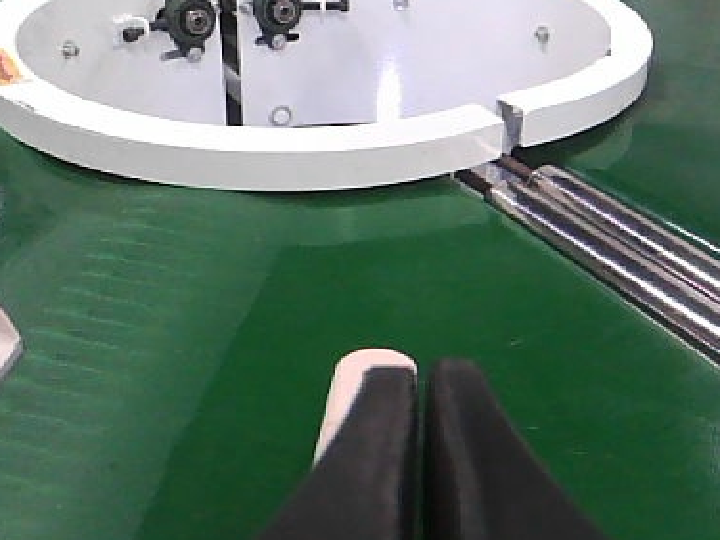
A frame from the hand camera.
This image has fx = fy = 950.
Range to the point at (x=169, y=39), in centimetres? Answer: 108.7 cm
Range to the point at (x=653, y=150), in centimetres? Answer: 76.0 cm
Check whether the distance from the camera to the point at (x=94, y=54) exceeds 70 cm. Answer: Yes
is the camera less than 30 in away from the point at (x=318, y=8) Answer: No
